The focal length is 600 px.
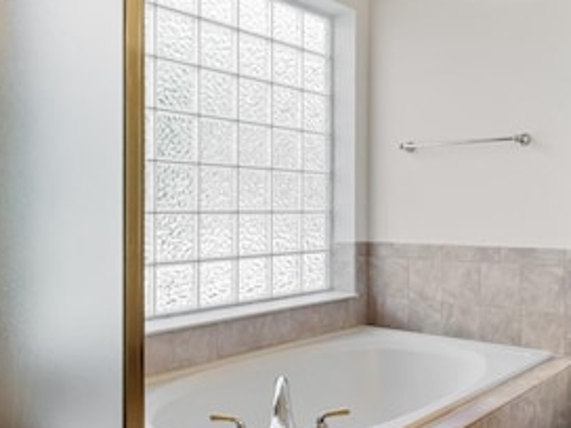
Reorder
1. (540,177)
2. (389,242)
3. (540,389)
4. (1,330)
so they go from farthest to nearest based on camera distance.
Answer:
(389,242) → (540,177) → (540,389) → (1,330)

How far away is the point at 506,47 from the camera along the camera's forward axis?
2.55 metres

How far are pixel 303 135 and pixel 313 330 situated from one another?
96 cm

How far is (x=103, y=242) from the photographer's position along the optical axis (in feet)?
4.45

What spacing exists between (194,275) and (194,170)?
43 cm

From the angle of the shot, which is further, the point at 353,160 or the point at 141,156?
the point at 353,160

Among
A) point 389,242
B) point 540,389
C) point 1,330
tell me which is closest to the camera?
point 1,330

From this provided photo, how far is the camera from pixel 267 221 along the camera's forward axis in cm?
286

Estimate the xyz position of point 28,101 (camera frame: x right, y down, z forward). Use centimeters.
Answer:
(-47, -21, 125)

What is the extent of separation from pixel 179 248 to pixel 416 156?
119 cm

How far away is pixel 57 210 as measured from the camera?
4.22 feet

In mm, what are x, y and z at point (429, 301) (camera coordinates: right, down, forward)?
(702, 420, 2821)

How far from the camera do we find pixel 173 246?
8.29 feet

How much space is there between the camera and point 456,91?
2735mm

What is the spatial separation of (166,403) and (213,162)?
1030 mm

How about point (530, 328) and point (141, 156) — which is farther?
point (530, 328)

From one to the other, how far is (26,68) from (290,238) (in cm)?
184

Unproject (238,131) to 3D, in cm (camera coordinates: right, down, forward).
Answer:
(-19, -37, 274)

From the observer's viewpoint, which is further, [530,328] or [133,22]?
[530,328]

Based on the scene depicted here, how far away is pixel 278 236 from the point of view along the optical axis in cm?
291

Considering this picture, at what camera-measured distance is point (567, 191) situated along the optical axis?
7.73 feet

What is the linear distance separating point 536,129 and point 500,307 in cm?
80

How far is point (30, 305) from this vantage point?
126cm
